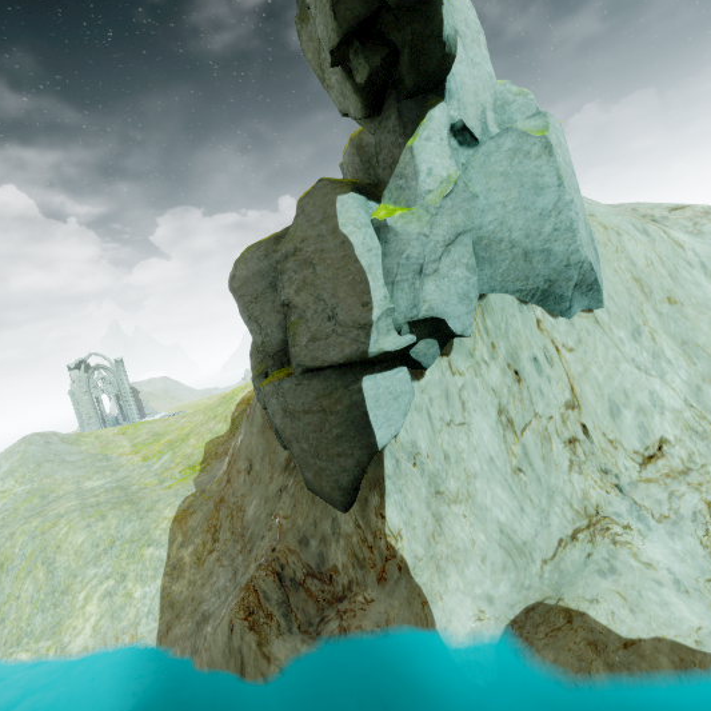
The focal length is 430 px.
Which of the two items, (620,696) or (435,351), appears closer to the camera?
(620,696)

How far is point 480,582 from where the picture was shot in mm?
13289

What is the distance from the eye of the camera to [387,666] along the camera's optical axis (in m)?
12.9

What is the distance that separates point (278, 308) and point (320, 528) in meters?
8.04

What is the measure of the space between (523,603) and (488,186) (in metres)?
12.4

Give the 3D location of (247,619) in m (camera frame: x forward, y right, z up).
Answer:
(13.86, -3.47, -8.38)

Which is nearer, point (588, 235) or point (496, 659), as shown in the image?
point (496, 659)

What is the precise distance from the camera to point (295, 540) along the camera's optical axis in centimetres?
1538

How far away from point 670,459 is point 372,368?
912cm

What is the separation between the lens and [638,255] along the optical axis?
47.9 ft

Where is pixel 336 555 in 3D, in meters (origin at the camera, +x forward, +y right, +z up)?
(15.11, -0.68, -6.90)

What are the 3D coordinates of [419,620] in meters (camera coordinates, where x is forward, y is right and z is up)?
(13.29, 1.89, -7.93)

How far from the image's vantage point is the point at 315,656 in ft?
44.2

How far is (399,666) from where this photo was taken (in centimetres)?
1280

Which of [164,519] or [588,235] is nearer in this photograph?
[588,235]

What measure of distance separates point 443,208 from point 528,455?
318 inches

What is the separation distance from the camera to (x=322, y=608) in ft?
47.6

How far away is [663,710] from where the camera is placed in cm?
973

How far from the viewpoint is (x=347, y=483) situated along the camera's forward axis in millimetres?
14950

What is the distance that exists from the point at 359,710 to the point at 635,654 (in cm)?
727

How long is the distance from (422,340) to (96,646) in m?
17.4

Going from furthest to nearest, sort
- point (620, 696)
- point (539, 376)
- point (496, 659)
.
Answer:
point (539, 376) > point (496, 659) > point (620, 696)

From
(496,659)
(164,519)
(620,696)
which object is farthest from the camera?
(164,519)
